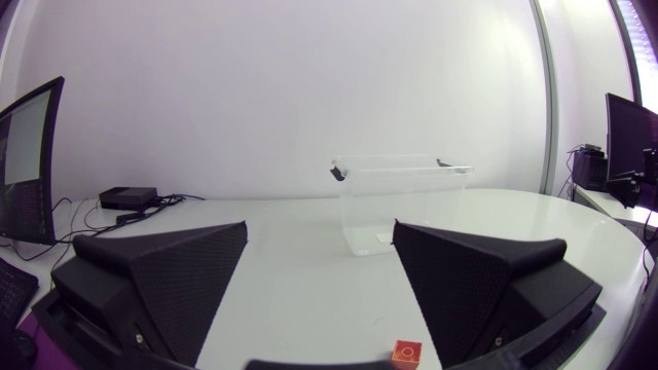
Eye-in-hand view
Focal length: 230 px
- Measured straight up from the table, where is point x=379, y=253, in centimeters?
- Approx. 0.0 cm.
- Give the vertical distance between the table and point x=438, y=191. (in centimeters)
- Approx. 12.8 cm.
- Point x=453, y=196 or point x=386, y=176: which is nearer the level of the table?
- Point x=453, y=196.
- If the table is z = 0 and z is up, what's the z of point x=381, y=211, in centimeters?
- Approx. 9.5 cm.
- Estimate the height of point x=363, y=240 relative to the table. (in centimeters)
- Approx. 3.7 cm.
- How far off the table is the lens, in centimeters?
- Approx. 25.1 cm.
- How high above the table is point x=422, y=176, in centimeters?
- Approx. 16.5 cm.
